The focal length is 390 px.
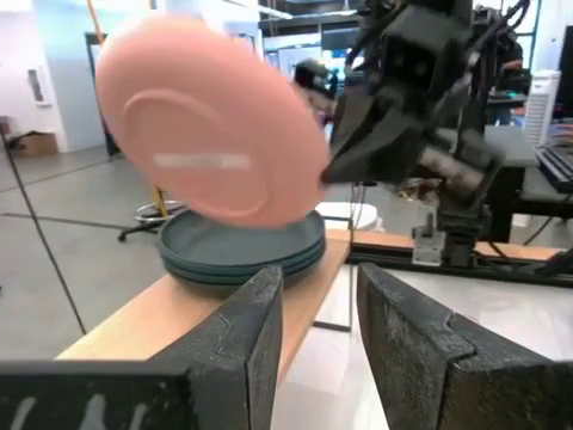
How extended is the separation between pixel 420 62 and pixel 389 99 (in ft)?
0.109

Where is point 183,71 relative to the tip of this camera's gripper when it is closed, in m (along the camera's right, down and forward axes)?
(-0.069, -0.102, 0.110)

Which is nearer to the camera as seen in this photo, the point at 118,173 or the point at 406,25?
the point at 406,25

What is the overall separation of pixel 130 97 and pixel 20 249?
3177mm

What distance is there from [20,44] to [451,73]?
5858mm

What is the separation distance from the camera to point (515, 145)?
1046mm

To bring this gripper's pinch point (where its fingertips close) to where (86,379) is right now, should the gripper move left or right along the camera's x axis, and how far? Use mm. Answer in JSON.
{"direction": "left", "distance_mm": 29}

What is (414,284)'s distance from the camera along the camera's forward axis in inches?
26.75

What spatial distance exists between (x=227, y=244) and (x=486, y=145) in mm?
300

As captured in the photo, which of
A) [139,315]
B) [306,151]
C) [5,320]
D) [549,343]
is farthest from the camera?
[5,320]

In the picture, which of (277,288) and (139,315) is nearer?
(277,288)

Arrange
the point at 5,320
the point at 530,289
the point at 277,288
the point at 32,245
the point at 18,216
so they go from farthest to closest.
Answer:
the point at 18,216 > the point at 32,245 > the point at 5,320 > the point at 530,289 > the point at 277,288

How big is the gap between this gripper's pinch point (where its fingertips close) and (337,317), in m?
0.519

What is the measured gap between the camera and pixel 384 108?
11.70 inches

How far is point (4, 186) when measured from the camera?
160.43 inches

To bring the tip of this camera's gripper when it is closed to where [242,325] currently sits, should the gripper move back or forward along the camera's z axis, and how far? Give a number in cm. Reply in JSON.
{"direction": "back", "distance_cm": 3.9}

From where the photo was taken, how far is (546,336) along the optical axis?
53.4 cm

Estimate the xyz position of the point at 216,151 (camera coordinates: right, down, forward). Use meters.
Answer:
(-0.047, -0.042, 0.259)

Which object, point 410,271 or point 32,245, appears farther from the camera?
point 32,245

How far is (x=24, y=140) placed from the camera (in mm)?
5054

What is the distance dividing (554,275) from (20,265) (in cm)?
295.8

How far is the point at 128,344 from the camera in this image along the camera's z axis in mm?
342

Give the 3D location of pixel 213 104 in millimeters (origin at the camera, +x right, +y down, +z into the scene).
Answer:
(-43, -65, 227)

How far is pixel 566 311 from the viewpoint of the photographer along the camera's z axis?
583 millimetres

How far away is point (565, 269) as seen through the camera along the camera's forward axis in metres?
0.647

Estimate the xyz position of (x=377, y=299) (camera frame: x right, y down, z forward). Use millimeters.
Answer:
(21, 20, 89)

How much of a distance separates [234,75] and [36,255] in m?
3.047
